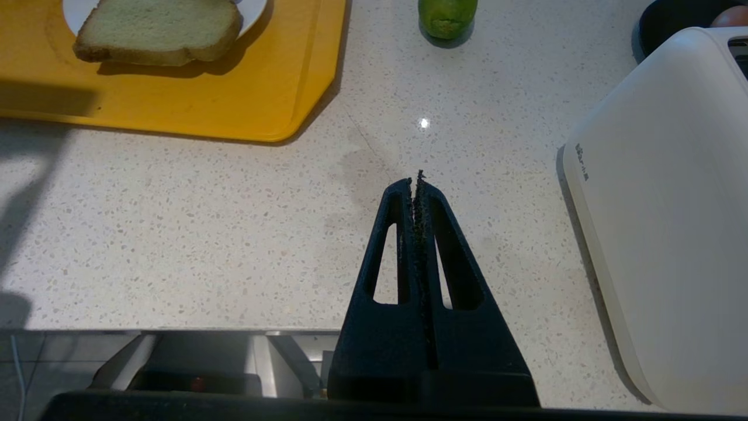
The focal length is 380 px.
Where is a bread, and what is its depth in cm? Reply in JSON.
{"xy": [158, 29], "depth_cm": 35.2}
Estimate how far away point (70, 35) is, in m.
0.383
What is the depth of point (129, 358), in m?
0.284
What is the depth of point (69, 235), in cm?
30.3
